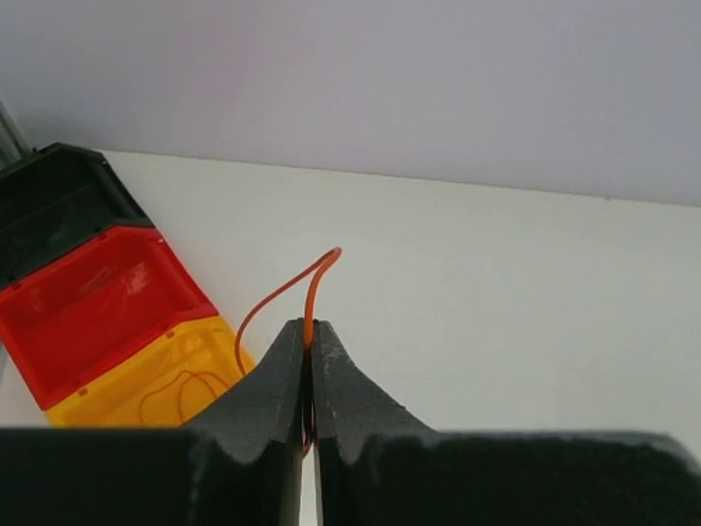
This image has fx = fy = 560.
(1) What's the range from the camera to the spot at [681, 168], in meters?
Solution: 0.697 m.
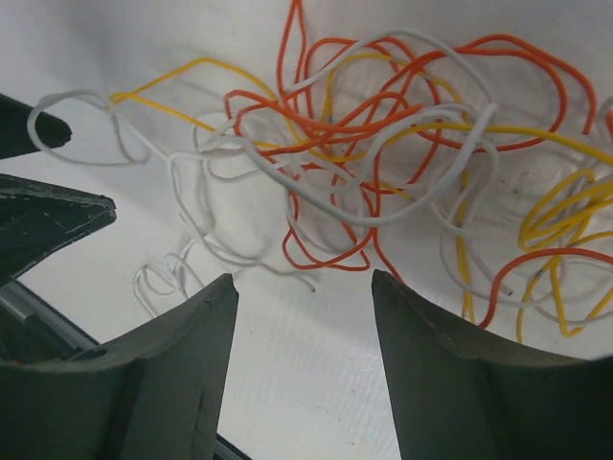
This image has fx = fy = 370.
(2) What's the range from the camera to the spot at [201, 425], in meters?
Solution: 0.097 m.
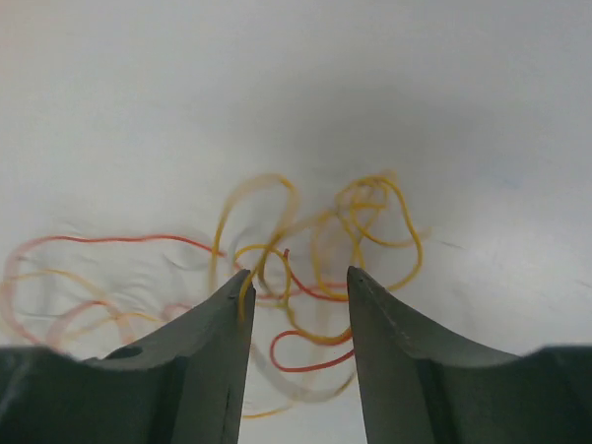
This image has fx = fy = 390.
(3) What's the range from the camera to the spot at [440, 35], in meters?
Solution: 0.171 m.
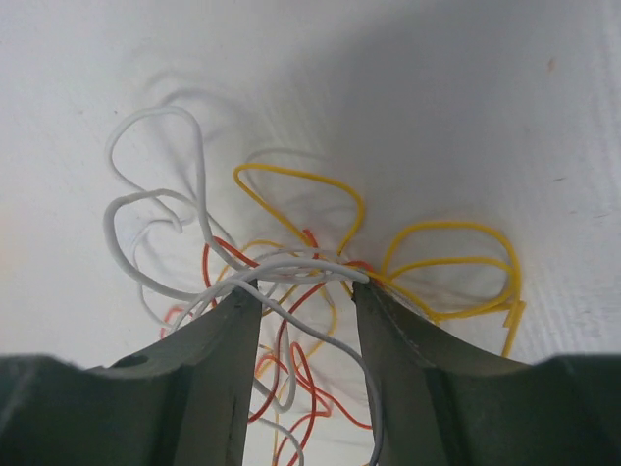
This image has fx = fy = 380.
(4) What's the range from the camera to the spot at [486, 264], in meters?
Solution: 0.127 m.
